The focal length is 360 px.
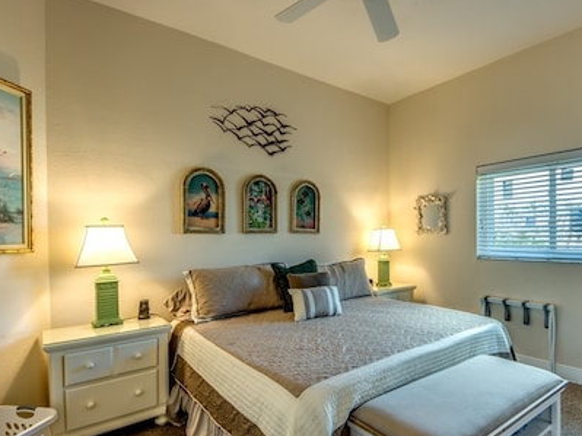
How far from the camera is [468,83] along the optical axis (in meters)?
3.39

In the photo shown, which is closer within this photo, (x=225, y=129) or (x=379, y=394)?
(x=379, y=394)

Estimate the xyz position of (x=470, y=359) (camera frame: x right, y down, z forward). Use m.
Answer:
(1.01, 0.80, 1.85)

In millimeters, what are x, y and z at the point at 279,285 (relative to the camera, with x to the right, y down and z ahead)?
(-61, 550, 2986)

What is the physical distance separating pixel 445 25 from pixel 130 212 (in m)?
2.75

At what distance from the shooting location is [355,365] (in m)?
1.64

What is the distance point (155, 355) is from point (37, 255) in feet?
3.08

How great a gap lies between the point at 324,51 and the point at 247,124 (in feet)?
3.06

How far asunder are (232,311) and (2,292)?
1254mm

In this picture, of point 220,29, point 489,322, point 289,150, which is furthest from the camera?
point 289,150

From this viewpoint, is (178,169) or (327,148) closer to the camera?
(178,169)

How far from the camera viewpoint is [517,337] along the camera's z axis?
2908mm

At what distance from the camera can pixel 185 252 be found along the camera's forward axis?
10.2 feet

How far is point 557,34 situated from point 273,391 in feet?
11.0

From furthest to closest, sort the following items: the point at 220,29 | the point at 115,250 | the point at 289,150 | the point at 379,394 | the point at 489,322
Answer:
the point at 289,150 → the point at 220,29 → the point at 115,250 → the point at 489,322 → the point at 379,394

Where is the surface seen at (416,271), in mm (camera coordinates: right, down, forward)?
(1447, 616, 3903)

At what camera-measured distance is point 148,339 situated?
2.46 metres

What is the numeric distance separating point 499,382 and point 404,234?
8.81 ft

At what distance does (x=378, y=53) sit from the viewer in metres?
3.18

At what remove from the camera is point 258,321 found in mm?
2563

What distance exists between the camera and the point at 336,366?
163 cm

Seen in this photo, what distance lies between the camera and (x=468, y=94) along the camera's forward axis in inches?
133

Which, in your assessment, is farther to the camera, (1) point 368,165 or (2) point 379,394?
(1) point 368,165
